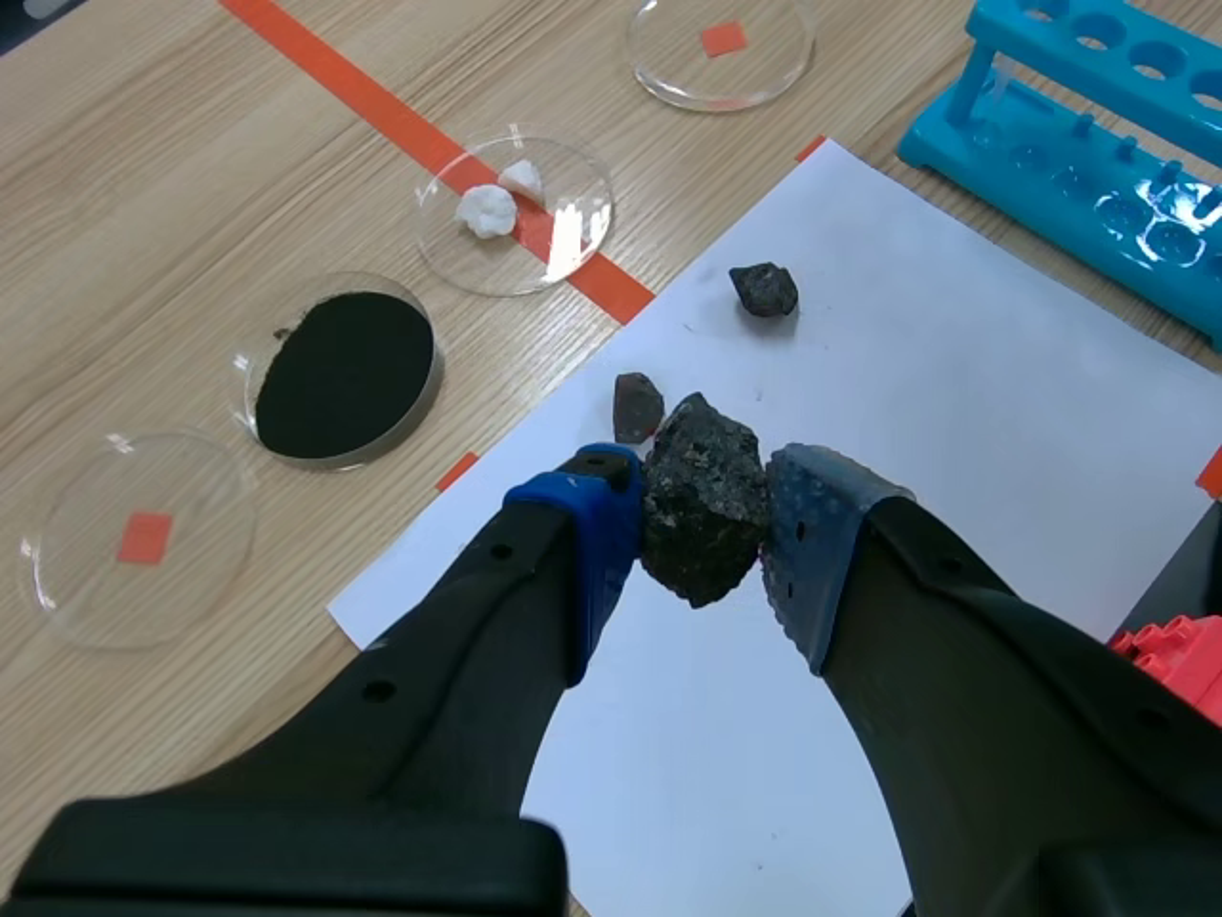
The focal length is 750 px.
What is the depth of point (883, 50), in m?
0.355
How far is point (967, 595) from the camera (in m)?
0.090
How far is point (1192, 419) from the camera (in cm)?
27.4
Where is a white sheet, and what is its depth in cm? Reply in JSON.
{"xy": [707, 784], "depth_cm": 24.1}
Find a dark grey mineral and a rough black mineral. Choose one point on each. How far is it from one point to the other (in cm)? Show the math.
Dark grey mineral: at (638, 411), depth: about 27.8 cm
Rough black mineral: at (707, 488), depth: about 13.4 cm
Difference in the image plane: about 2.6 cm
Depth difference = 27.8 - 13.4 = 14.4 cm
Total distance = sqrt(difference in the image plane^2 + depth difference^2) = sqrt(2.6^2 + 14.4^2) = 14.6 cm
